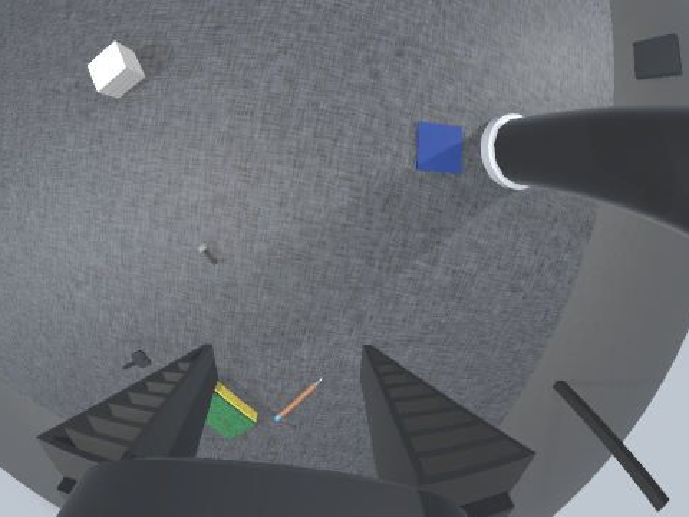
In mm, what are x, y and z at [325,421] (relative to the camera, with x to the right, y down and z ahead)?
(-24, 240, 406)

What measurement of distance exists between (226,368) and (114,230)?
23.0 centimetres

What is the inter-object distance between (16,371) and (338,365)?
676 mm

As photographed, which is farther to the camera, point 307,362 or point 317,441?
point 317,441

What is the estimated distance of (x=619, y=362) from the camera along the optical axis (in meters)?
1.641

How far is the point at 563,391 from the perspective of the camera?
4.737 feet

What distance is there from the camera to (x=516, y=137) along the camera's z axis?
258 mm

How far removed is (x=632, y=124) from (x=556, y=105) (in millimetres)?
256

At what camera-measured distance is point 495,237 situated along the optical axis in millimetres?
351

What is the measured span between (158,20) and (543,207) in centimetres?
53.4

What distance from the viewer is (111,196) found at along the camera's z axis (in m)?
0.283

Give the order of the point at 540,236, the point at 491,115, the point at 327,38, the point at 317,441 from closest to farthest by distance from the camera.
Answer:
1. the point at 327,38
2. the point at 491,115
3. the point at 540,236
4. the point at 317,441

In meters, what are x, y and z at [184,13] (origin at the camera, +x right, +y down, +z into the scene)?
(-0.174, -0.282, 0.233)

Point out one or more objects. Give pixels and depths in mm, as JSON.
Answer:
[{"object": "pen", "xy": [297, 399], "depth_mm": 380}, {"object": "sponge", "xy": [230, 414], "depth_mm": 355}, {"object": "key", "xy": [138, 361], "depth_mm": 345}, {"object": "block", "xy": [115, 71], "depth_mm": 207}, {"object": "tile", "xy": [439, 148], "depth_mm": 310}, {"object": "bolt", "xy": [207, 253], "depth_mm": 309}]

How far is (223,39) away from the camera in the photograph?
25.2cm

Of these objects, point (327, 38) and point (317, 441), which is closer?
point (327, 38)

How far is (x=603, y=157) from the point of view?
0.146 meters

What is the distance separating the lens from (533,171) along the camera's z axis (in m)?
0.246
